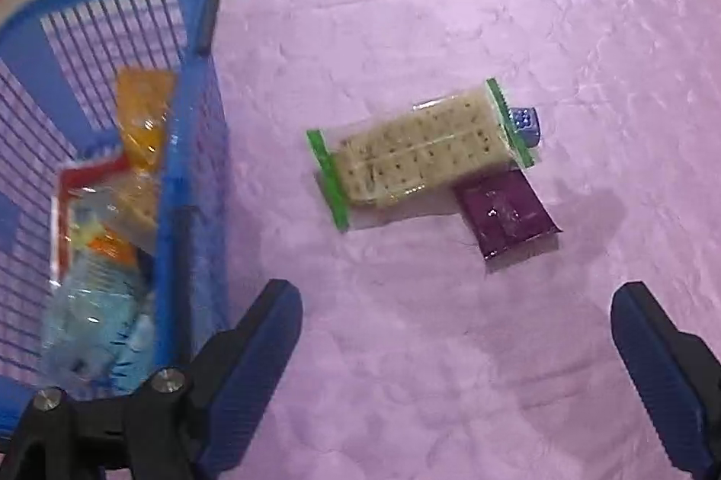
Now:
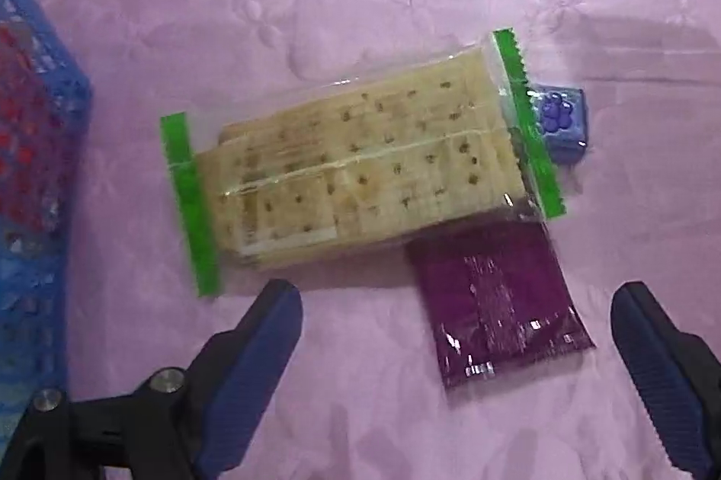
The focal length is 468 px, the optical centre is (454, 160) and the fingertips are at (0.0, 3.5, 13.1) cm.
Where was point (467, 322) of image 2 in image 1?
[492, 224]
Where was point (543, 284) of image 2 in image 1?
[528, 202]
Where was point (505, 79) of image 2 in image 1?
[495, 103]
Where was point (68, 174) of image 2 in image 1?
[226, 175]
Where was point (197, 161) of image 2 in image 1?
[331, 155]
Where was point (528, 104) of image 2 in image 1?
[508, 114]
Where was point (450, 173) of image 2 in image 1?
[475, 146]
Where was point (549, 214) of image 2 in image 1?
[526, 166]
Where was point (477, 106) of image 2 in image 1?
[484, 114]
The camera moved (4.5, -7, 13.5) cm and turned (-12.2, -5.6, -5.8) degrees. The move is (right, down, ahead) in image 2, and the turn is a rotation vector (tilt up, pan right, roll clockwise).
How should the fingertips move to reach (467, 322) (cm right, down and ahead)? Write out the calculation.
Match in image 1: (492, 224)
Lens distortion: small
With the camera's turn undone = (492, 224) rotated by (12.2, 5.6, 5.8) degrees = (537, 130)
Disparity in y = 130 - 322 = -192 px
Pixels from centre = 130 - 160 = -30 px
Depth = (focal length * move down - pixels from centre * move ahead) / disparity = (468 * (-7) - (-30) * 13.5) / (-192) = (-3276 - (-405)) / (-192) = -2871 / (-192) = 15.0 cm
Right of the camera ~ 0.4 cm
Down from the camera ~ 5.4 cm
Offset = (right, down, depth) - fingertips = (0.4, 5.4, 15.0) - (0.0, 3.5, 13.1) = (0.4, 1.9, 1.9) cm
Would closing now pinch that exact spot? no
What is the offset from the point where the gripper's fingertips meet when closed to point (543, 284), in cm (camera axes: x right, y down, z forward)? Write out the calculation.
Match in image 1: (528, 202)
Lens distortion: small
With the camera's turn undone = (528, 202) rotated by (12.2, 5.6, 5.8) degrees = (576, 112)
Disparity in y = 112 - 284 = -172 px
Pixels from centre = 112 - 160 = -48 px
Depth = (focal length * move down - pixels from centre * move ahead) / disparity = (468 * (-7) - (-48) * 13.5) / (-172) = (-3276 - (-648)) / (-172) = -2628 / (-172) = 15.3 cm
Right of the camera ~ 3.0 cm
Down from the camera ~ 4.2 cm
Offset = (right, down, depth) - fingertips = (3.0, 4.2, 15.3) - (0.0, 3.5, 13.1) = (3.0, 0.7, 2.2) cm
Would closing now pinch that exact spot? no
